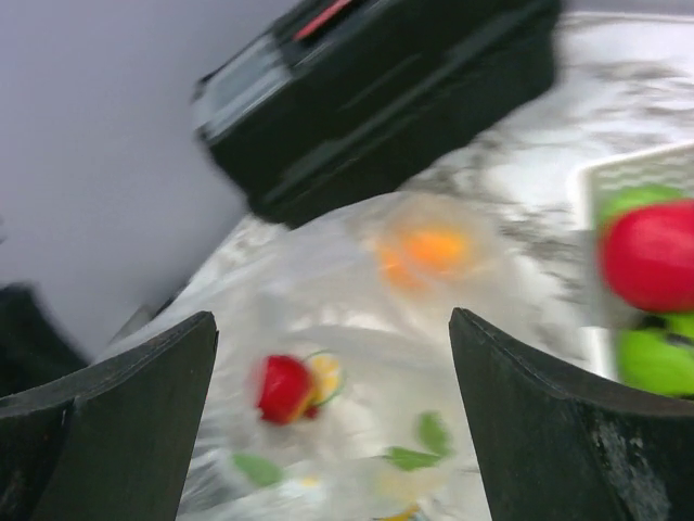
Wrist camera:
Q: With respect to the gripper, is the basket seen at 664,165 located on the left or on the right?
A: right
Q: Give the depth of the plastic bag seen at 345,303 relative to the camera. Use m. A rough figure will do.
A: 0.52
